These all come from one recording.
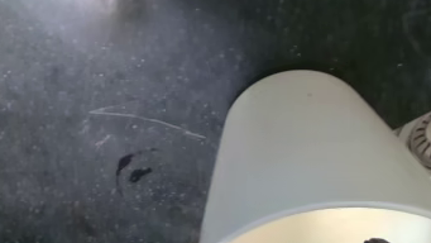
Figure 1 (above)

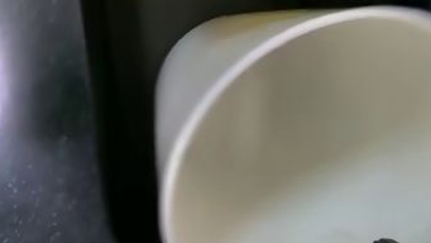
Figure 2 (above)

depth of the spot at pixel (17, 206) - 0.152 m
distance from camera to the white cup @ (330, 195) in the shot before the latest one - 0.092 m
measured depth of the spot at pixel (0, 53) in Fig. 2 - 0.130 m
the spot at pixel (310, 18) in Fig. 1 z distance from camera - 0.154 m
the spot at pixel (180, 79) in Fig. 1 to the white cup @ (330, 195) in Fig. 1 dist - 0.090 m
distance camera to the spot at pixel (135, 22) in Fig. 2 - 0.138 m
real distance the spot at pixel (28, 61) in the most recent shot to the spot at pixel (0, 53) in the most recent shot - 0.009 m
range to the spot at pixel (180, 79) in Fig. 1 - 0.166 m
